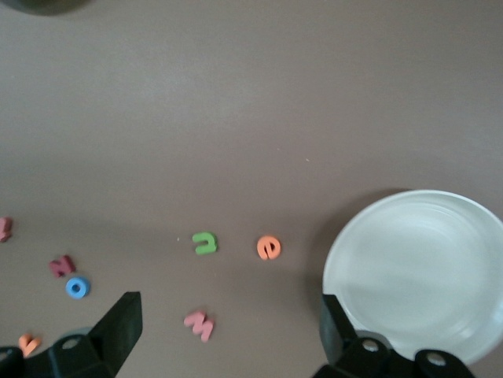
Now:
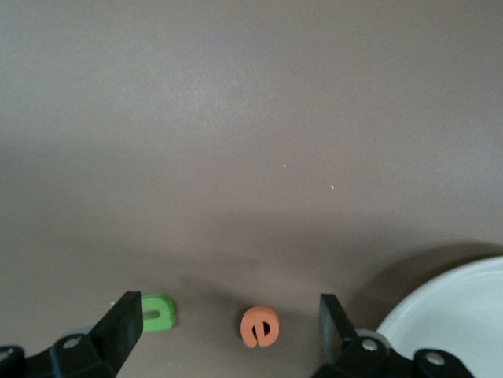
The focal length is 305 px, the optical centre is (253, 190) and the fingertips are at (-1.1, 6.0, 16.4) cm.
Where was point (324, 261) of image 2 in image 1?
[306, 203]
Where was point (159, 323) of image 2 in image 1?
[208, 248]
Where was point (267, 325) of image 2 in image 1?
[273, 244]
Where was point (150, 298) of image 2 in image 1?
[202, 233]
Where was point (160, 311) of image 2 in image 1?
[208, 240]
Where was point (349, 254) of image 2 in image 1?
[320, 199]
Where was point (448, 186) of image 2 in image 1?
[376, 155]
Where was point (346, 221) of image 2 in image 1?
[317, 180]
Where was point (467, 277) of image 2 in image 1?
[384, 206]
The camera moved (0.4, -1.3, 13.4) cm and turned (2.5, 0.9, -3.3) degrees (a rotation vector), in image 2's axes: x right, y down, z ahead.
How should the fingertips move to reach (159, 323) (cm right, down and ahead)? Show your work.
In image 1: (208, 248)
Lens distortion: small
Without the rotation = (208, 248) rotated by (-2.5, -0.9, 3.3) degrees = (199, 259)
Disparity in y = 259 - 323 = -64 px
Pixels from centre = 259 - 190 = 69 px
Depth = (focal length * move down - pixels from centre * move ahead) / disparity = (305 * (-1.3) - 69 * 13.4) / (-64) = (-396.5 - 924.6) / (-64) = -1321.1 / (-64) = 20.6 cm
Right of the camera = (x - centre x) * depth / focal length = (159 - 253) * 20.6 / 305 = -6.3 cm
Down from the camera = (y - centre y) * depth / focal length = (323 - 190) * 20.6 / 305 = 9.0 cm
From the fingertips = (right, down, depth) - fingertips = (-6.3, 9.0, 20.6) - (-1.1, 6.0, 16.4) = (-5.2, 3.0, 4.2) cm
Between the fingers? no
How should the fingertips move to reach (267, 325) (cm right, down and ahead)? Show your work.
In image 1: (273, 244)
Lens distortion: small
Without the rotation = (273, 244) rotated by (-2.5, -0.9, 3.3) degrees = (265, 259)
Disparity in y = 259 - 325 = -66 px
Pixels from centre = 259 - 190 = 69 px
Depth = (focal length * move down - pixels from centre * move ahead) / disparity = (305 * (-1.3) - 69 * 13.4) / (-66) = (-396.5 - 924.6) / (-66) = -1321.1 / (-66) = 20.0 cm
Right of the camera = (x - centre x) * depth / focal length = (267 - 253) * 20.0 / 305 = 0.9 cm
Down from the camera = (y - centre y) * depth / focal length = (325 - 190) * 20.0 / 305 = 8.9 cm
From the fingertips = (right, down, depth) - fingertips = (0.9, 8.9, 20.0) - (-1.1, 6.0, 16.4) = (2.0, 2.9, 3.6) cm
Between the fingers? no
